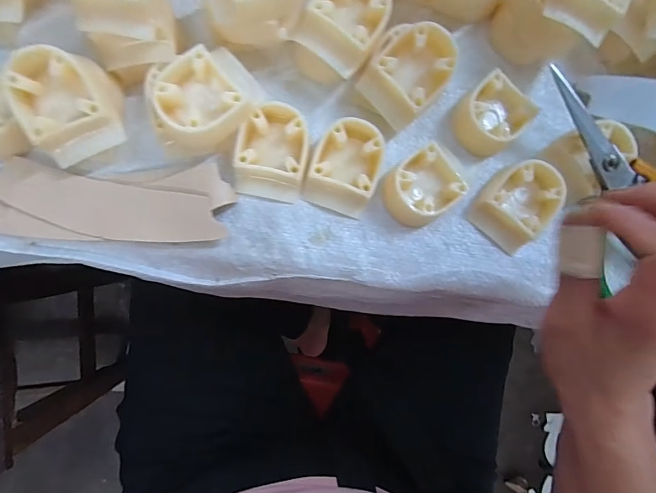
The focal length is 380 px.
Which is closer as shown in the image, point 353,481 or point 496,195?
point 496,195

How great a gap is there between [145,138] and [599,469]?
0.340m

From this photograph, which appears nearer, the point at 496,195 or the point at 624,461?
the point at 624,461

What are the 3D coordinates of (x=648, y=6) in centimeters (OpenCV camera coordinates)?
(22.1, -16.5, 26.4)

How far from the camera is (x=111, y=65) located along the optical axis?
0.802 ft

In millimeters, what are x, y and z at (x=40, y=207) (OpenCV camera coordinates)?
(-183, -25, 244)

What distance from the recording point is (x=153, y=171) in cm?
25.7

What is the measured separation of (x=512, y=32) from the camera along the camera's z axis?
280mm

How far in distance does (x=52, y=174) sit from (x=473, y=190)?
288 mm

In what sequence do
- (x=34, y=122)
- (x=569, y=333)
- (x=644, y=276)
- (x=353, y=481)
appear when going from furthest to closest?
(x=353, y=481)
(x=34, y=122)
(x=569, y=333)
(x=644, y=276)

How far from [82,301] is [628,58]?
2.908ft

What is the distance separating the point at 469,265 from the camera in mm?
274

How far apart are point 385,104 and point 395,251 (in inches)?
3.95

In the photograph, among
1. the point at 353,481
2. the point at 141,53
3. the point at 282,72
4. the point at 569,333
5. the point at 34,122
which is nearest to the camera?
the point at 569,333

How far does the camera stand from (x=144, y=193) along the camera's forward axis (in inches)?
9.95

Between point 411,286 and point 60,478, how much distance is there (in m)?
1.061

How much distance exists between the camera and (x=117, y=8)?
0.718 feet

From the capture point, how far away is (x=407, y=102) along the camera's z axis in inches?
9.84

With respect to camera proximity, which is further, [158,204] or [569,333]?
[158,204]

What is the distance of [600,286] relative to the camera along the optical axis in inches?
7.03

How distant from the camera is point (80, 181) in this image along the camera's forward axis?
251 millimetres

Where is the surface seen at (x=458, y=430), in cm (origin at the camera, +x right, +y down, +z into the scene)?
(12.9, 18.3, 38.1)

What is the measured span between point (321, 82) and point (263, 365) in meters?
0.257
